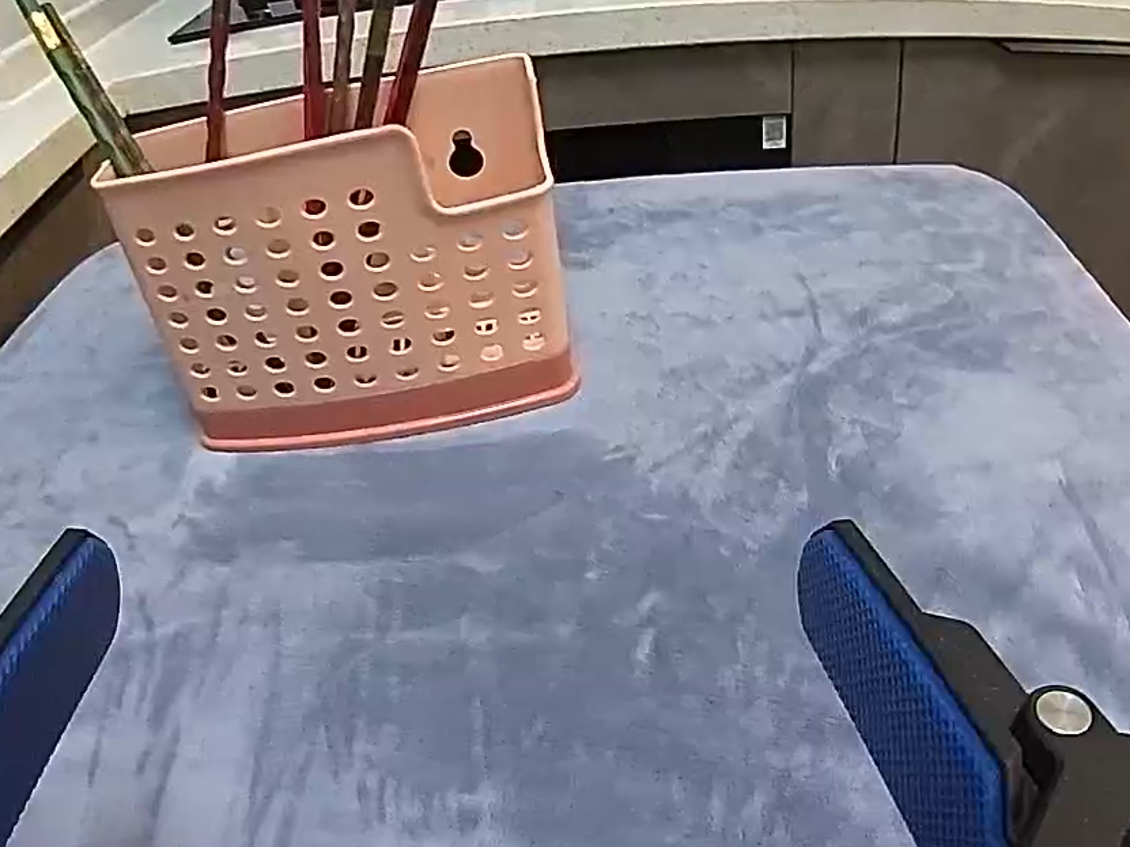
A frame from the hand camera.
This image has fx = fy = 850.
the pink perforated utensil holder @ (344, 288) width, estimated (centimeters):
18
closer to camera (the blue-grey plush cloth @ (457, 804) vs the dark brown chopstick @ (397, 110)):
blue-grey plush cloth
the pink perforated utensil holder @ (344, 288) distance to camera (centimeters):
34
